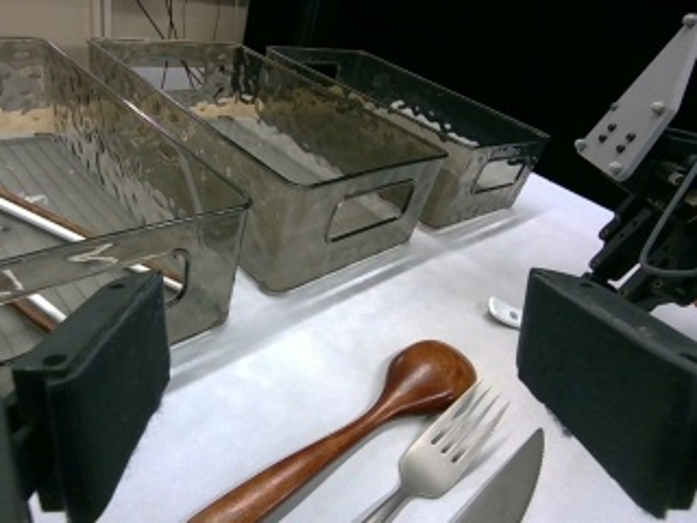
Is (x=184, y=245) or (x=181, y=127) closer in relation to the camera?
(x=184, y=245)

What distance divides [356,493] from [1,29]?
0.960 metres

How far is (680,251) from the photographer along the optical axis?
0.271 meters

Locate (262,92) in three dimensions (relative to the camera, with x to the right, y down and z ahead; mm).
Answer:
(-89, -174, 479)

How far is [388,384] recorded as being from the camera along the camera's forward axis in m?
0.243

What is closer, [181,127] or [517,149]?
[181,127]

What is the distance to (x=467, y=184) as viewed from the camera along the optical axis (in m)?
0.392

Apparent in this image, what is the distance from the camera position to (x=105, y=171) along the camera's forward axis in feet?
1.025

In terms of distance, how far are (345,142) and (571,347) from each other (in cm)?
35.0

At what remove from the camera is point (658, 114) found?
0.258 meters

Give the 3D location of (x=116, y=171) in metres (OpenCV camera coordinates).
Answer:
(-0.155, -0.061, 0.302)

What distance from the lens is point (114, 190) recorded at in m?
0.311

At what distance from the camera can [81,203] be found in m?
0.302

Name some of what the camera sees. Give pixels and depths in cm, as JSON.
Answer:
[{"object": "fork", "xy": [443, 452], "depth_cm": 22.6}, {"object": "wooden spoon", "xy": [358, 430], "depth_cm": 21.7}]

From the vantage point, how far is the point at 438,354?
259mm

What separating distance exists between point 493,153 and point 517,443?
0.229 meters

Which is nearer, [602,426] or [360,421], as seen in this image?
[602,426]

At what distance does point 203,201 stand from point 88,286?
0.080m
